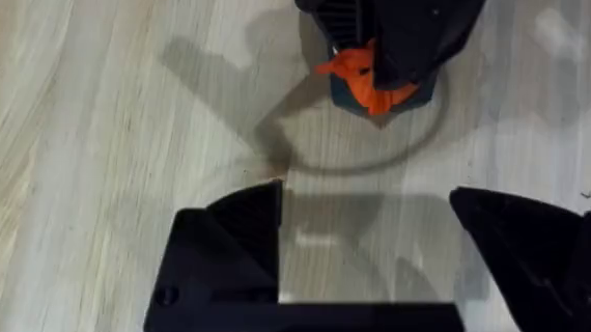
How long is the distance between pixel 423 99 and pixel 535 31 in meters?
0.11

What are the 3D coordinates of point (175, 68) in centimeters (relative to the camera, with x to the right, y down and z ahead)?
(-10.6, -8.6, 33.2)

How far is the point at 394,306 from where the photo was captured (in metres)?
0.10

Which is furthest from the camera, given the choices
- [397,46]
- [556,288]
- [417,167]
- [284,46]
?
[284,46]

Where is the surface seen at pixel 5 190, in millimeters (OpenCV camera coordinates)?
(-259, 22, 328)

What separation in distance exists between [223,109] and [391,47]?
173 millimetres

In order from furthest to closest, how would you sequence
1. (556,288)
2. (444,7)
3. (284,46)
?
1. (284,46)
2. (444,7)
3. (556,288)

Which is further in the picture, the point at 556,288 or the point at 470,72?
the point at 470,72

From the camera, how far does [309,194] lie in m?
0.30

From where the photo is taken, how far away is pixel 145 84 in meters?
0.33

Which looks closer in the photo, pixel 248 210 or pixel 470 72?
pixel 248 210

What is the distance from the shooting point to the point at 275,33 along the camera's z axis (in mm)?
328

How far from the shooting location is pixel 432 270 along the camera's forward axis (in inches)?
11.25

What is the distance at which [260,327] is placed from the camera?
10.5 cm

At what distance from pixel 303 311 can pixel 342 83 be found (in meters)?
0.23

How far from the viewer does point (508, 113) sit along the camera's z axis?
0.30 metres

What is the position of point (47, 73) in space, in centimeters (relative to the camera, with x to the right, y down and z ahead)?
(-23.0, -8.6, 34.3)

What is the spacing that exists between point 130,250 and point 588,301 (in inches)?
11.73

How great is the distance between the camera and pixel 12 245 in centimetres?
32.0

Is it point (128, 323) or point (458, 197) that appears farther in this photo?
point (128, 323)

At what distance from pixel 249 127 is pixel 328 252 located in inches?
4.77

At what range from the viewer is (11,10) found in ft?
1.17

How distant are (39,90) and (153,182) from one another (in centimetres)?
14.4
